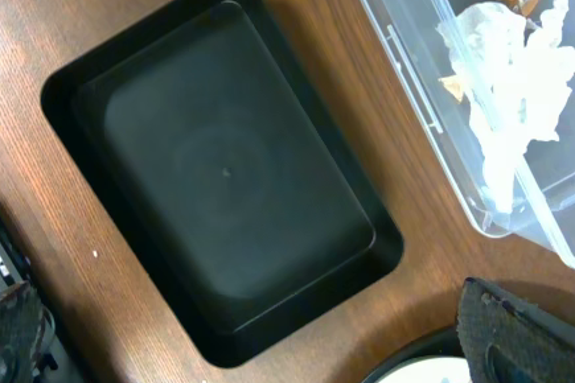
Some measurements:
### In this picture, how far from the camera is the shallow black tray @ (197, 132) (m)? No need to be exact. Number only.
0.37

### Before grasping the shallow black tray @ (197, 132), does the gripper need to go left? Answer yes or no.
yes

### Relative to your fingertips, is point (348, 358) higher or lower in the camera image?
lower

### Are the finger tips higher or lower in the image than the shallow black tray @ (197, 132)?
lower

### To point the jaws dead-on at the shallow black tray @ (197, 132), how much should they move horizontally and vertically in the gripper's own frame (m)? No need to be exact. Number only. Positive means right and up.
(-0.05, -0.07)

